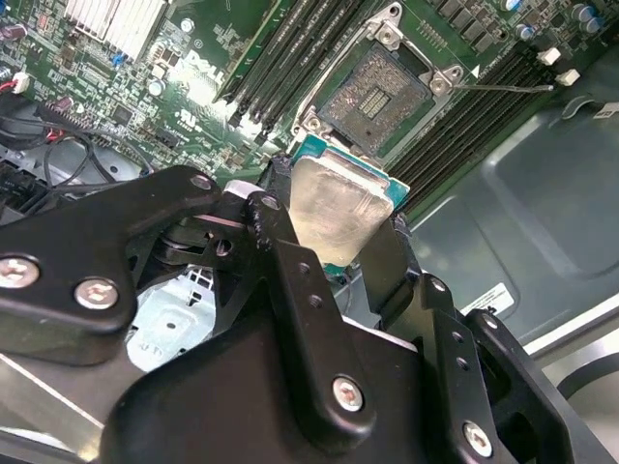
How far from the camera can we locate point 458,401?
0.073m

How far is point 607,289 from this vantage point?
0.158 metres

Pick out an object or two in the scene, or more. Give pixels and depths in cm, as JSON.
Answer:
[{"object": "cpu", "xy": [334, 208], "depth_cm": 14.7}]

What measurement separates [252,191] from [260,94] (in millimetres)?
156

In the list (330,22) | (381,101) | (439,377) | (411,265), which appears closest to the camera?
(439,377)

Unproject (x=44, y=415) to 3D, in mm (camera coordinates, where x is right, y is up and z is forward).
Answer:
(-39, -27, 56)

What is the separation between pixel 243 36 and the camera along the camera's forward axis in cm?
23.4

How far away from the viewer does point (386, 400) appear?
73 millimetres

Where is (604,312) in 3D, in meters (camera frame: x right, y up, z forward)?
(0.123, -0.034, 0.157)

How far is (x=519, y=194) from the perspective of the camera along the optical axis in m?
0.237

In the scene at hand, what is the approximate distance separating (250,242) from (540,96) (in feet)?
0.788

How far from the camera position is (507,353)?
0.100 m

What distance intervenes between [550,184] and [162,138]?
0.255m

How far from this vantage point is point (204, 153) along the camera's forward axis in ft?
0.918

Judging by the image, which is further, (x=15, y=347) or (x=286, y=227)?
(x=286, y=227)

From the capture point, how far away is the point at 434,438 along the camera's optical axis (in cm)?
6.7

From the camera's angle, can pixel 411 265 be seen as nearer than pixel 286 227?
No

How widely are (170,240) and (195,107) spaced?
0.187 metres
